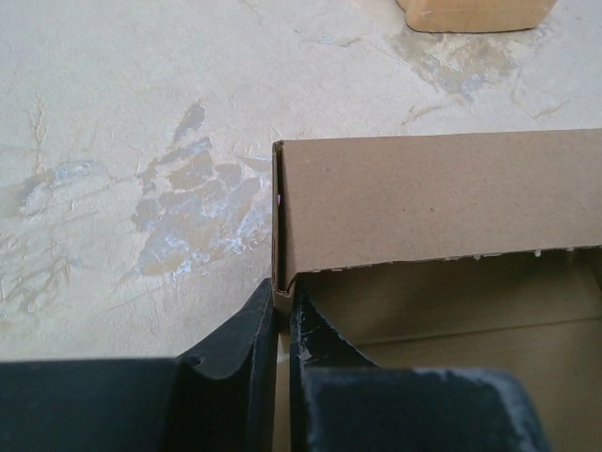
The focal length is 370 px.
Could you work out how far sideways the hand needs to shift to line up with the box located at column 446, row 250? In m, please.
0.047 meters to the right
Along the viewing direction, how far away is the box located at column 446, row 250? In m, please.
About 0.101 meters
